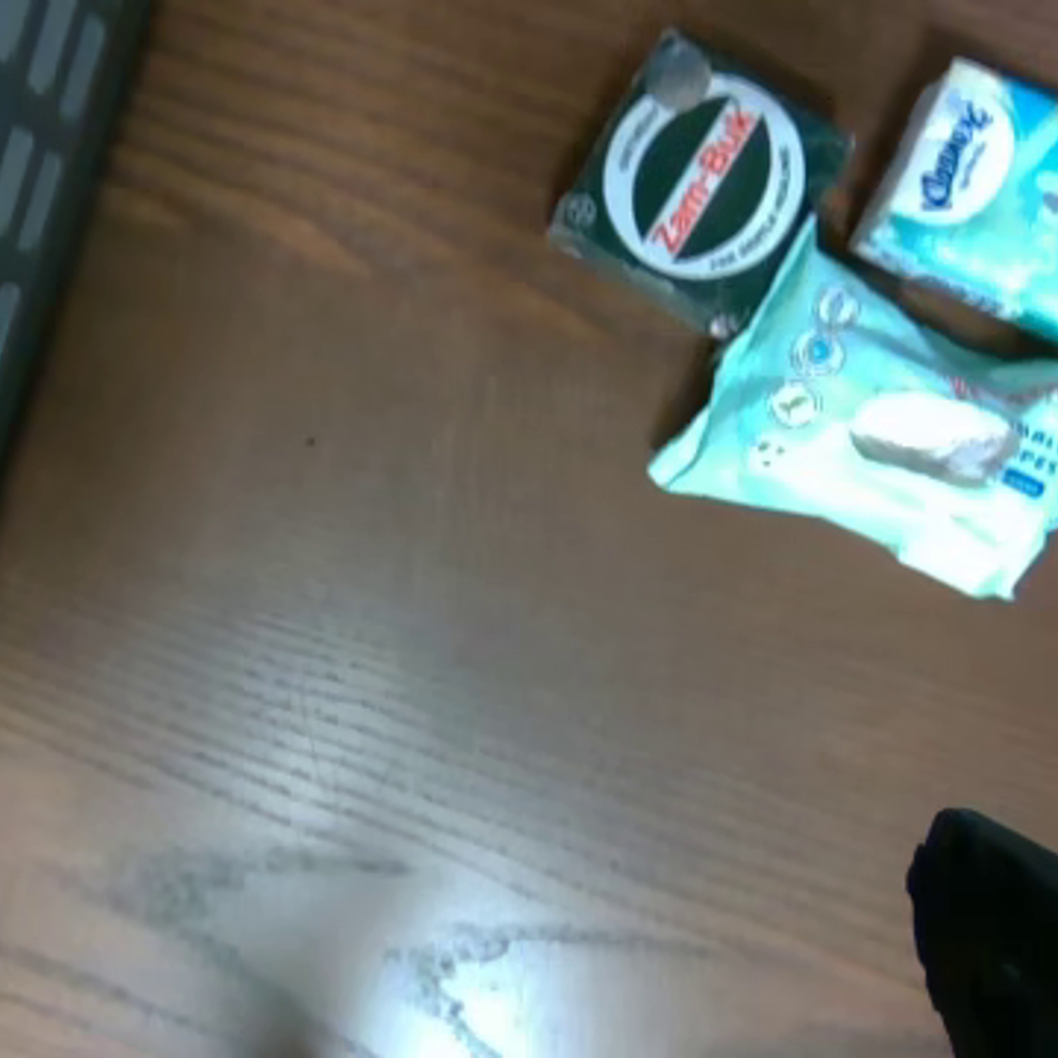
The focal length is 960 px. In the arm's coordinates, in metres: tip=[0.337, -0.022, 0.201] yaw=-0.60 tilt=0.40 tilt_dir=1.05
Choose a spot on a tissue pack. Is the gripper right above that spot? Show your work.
Tissue pack: pixel (1027, 189)
Where the gripper would land: (459, 597)
Offset right in the image ≈ 0.154 m
Offset up in the image ≈ 0.118 m
Image right, in the arm's axes = (cos(yaw), sin(yaw)) = (cos(-0.60), sin(-0.60)) = (0.825, -0.565)
Image up, in the arm's axes = (-sin(yaw), cos(yaw)) = (0.565, 0.825)
Move = offset right × image right + offset up × image up = 0.154 × (0.825, -0.565) + 0.118 × (0.565, 0.825) = (0.194, 0.010) m
Goal = tip + move = (0.337, -0.022) + (0.194, 0.010) = (0.531, -0.012) m
Length of the move = √(0.194² + 0.010²) = 0.194 m
Lined up (within 0.02 m)? 0.194 ≥ 0.02, so no
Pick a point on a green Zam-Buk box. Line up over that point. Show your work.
Green Zam-Buk box: pixel (697, 183)
Where the gripper would land: (459, 597)
Offset right in the image ≈ 0.067 m
Offset up in the image ≈ 0.121 m
Image right, in the arm's axes = (cos(yaw), sin(yaw)) = (cos(-0.60), sin(-0.60)) = (0.825, -0.565)
Image up, in the arm's axes = (-sin(yaw), cos(yaw)) = (0.565, 0.825)
Move = offset right × image right + offset up × image up = 0.067 × (0.825, -0.565) + 0.121 × (0.565, 0.825) = (0.124, 0.062) m
Goal = tip + move = (0.337, -0.022) + (0.124, 0.062) = (0.461, 0.040) m
Length of the move = √(0.124² + 0.062²) = 0.139 m
Lined up before moving (within 0.02 m)? 0.139 ≥ 0.02, so no
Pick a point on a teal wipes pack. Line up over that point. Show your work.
Teal wipes pack: pixel (900, 442)
Where the gripper would land: (459, 597)
Offset right in the image ≈ 0.126 m
Offset up in the image ≈ 0.049 m
Image right, in the arm's axes = (cos(yaw), sin(yaw)) = (cos(-0.60), sin(-0.60)) = (0.825, -0.565)
Image up, in the arm's axes = (-sin(yaw), cos(yaw)) = (0.565, 0.825)
Move = offset right × image right + offset up × image up = 0.126 × (0.825, -0.565) + 0.049 × (0.565, 0.825) = (0.132, -0.031) m
Goal = tip + move = (0.337, -0.022) + (0.132, -0.031) = (0.469, -0.053) m
Length of the move = √(0.132² + (-0.031)²) = 0.136 m
Lined up before moving (within 0.02 m)? 0.136 ≥ 0.02, so no
